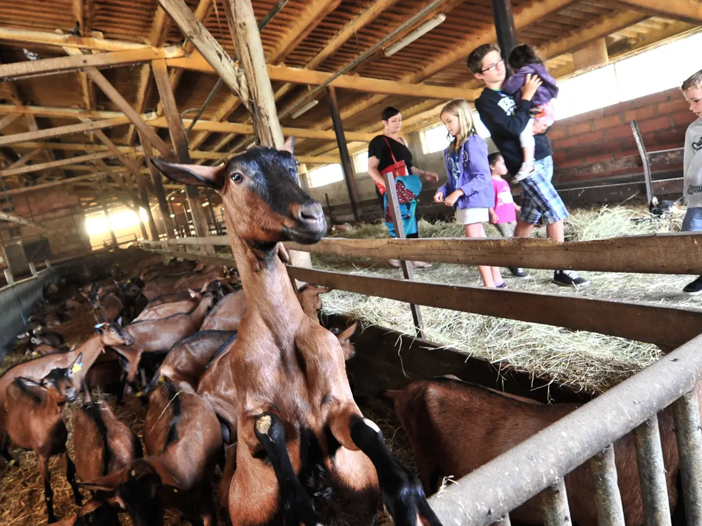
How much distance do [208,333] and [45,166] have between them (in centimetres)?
1335

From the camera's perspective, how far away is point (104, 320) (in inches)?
302

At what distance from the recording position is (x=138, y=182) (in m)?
18.4

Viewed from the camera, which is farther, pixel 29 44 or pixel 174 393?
pixel 29 44

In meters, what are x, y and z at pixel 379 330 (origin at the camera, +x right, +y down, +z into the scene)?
(0.20, 0.55, 3.69)

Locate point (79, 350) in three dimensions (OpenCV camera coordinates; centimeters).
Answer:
(-310, 100, 483)

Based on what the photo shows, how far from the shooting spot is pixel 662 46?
1115cm

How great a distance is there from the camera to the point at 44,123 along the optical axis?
1467 cm

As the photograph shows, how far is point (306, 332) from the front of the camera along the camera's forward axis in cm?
177

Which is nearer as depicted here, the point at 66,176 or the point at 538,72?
the point at 538,72

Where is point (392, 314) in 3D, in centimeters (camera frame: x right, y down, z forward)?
(33, 45, 402)

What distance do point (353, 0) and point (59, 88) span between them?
863cm

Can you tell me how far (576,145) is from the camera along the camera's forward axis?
12.1 metres

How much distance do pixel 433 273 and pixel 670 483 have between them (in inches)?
128

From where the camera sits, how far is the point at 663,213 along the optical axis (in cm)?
585

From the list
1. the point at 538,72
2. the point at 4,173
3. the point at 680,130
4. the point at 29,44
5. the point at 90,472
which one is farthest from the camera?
the point at 4,173

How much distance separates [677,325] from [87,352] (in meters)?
5.23

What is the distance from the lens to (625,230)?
517 cm

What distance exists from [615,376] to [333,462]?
1.47m

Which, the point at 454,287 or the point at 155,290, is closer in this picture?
the point at 454,287

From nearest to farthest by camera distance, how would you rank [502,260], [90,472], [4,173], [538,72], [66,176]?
1. [502,260]
2. [90,472]
3. [538,72]
4. [4,173]
5. [66,176]

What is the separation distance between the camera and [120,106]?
28.3ft

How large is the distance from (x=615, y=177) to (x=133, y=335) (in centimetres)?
841
